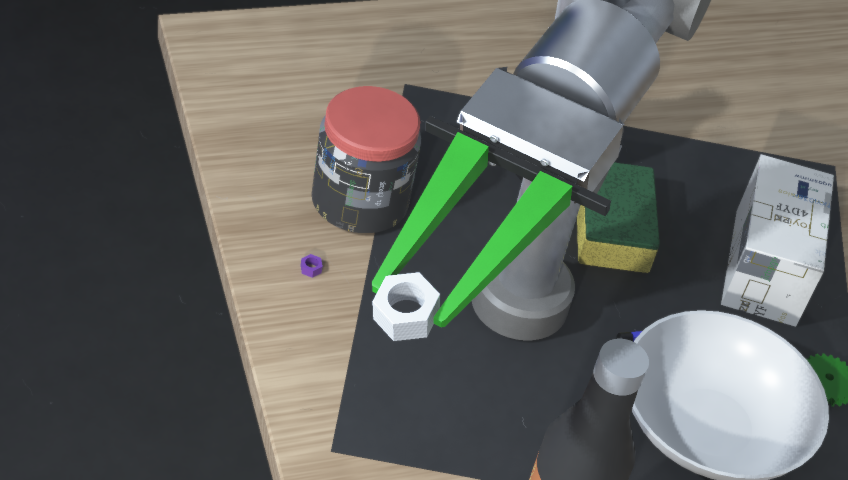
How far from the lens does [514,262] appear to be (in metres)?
1.171

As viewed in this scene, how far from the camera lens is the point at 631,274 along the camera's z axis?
4.179 ft

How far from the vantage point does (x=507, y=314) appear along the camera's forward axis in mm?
1184

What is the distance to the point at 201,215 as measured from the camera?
248.2cm

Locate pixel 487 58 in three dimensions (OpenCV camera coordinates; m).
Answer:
(0.060, -0.172, 1.440)

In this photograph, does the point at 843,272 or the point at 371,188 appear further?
the point at 843,272

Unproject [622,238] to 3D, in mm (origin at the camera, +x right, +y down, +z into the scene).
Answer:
(164, -1, 1251)

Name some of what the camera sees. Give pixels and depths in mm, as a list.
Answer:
- nut (406,322): 815 mm
- bowl (728,397): 1192 mm

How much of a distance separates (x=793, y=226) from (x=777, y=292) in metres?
0.055

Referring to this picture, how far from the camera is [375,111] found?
1.218 metres

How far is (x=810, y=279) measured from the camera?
121.8cm

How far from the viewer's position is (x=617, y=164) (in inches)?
51.62

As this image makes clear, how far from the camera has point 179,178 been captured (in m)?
2.532

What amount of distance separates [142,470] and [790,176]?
1172mm

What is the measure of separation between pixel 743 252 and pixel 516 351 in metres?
0.201

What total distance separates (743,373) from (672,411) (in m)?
0.071

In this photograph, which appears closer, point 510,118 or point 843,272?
point 510,118

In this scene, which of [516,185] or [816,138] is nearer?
[516,185]
